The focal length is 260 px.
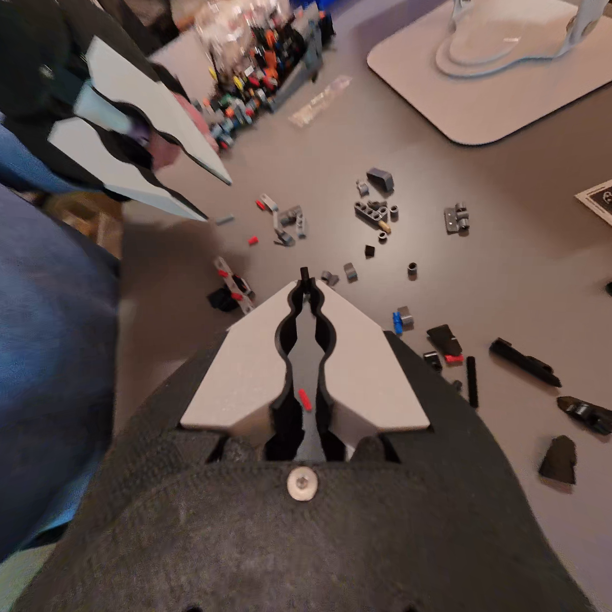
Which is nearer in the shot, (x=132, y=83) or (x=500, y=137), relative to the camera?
(x=132, y=83)

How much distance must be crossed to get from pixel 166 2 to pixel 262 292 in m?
2.275

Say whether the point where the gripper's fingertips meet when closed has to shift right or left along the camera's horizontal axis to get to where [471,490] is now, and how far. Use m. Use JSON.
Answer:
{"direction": "right", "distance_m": 0.033}

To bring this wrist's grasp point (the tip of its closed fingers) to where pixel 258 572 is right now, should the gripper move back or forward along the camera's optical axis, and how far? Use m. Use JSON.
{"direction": "back", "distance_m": 0.113}

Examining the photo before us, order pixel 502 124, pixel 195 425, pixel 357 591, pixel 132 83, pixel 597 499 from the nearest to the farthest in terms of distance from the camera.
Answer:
1. pixel 357 591
2. pixel 195 425
3. pixel 597 499
4. pixel 132 83
5. pixel 502 124

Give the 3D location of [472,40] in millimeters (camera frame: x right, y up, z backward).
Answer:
(171, 273, -264)

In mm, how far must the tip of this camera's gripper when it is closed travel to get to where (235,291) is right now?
103

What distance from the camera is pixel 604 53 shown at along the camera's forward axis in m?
0.218

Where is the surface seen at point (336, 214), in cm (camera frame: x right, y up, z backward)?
(2.9, 9.0, -25.1)

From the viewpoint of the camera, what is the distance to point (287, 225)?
267mm

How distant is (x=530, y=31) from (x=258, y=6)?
0.456 metres

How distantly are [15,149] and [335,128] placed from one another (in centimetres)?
31.9

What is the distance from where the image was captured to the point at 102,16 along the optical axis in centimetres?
14.9

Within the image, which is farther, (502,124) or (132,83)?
(502,124)

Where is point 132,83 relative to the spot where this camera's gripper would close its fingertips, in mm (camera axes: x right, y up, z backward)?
(-106, 120, -3)

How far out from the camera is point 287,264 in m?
0.247

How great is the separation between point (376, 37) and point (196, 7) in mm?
1673

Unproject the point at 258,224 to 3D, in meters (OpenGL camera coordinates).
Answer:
(-0.052, 0.088, -0.280)

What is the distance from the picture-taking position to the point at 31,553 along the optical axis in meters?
0.389

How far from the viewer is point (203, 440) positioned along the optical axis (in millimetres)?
60

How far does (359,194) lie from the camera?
251 millimetres

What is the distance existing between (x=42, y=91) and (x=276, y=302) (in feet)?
0.655

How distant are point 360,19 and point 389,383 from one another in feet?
1.725

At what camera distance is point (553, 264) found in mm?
175

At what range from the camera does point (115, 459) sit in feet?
0.185

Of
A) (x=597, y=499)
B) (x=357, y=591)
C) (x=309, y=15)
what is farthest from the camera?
(x=309, y=15)
